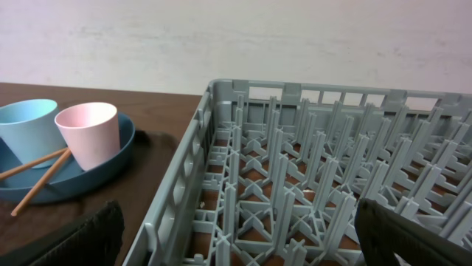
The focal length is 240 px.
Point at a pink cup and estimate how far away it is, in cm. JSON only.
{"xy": [89, 133], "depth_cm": 29.5}
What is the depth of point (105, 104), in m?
0.347
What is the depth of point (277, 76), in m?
0.562
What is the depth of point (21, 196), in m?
0.267
